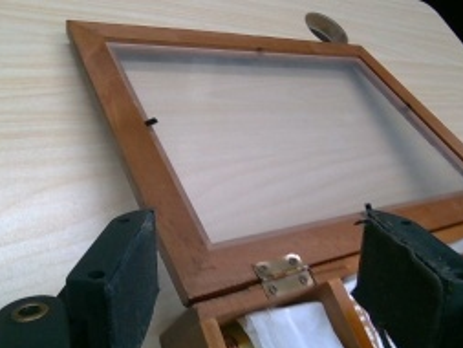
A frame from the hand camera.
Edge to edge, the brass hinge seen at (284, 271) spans 1.5 cm.
